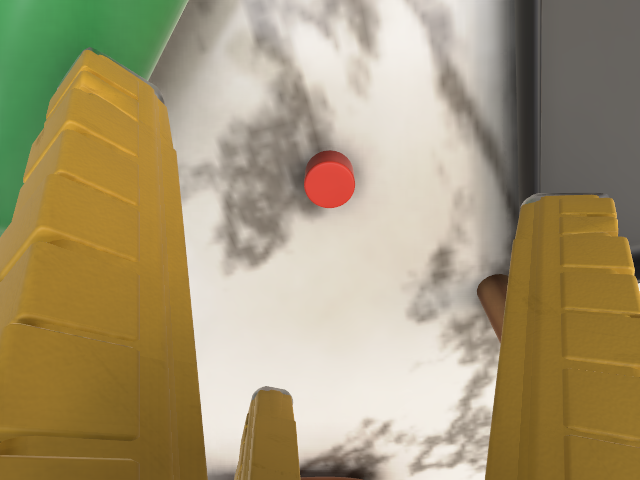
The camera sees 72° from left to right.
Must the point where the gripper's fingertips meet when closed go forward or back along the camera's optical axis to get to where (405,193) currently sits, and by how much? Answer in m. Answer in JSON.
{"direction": "forward", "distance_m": 0.050}

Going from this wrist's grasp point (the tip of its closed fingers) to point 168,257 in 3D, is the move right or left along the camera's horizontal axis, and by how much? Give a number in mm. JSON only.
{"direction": "left", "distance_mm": 25}

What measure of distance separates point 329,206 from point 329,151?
22 millimetres

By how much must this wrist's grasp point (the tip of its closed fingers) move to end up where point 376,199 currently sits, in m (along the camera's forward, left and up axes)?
(0.052, -0.025, 0.023)

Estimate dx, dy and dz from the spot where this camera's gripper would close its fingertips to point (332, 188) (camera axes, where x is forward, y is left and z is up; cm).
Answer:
(3.5, -0.5, 2.5)

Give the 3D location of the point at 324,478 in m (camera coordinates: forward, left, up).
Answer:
(0.282, -0.003, -0.154)

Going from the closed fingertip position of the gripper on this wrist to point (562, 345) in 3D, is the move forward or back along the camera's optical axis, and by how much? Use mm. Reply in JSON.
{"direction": "back", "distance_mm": 59}

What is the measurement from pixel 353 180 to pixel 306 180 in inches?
0.72

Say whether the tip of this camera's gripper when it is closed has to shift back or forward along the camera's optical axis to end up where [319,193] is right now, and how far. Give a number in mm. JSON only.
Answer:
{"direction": "forward", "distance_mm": 36}

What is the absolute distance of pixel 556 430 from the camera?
2.53 inches

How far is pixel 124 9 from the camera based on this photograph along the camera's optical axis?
0.360ft

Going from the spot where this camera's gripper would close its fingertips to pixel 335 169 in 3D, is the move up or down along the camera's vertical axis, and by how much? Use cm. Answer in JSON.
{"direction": "up", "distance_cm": 3.2}

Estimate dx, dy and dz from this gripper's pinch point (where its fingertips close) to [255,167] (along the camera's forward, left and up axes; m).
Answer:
(0.045, 0.026, 0.035)

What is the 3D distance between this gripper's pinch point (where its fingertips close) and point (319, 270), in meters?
0.07

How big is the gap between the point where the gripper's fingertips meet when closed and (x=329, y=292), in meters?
0.08

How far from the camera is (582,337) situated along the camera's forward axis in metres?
0.08

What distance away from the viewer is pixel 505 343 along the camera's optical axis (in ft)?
0.27

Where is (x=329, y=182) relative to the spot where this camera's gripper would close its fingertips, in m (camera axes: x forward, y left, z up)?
(0.034, -0.004, 0.028)

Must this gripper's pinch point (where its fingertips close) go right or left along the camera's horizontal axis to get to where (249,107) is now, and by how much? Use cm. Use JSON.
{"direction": "left", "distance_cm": 2.7}
